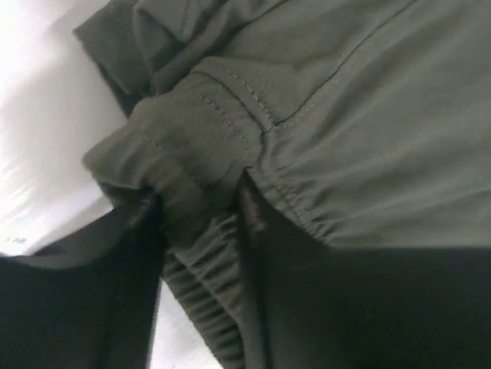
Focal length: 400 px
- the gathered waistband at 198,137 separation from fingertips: 3 cm.
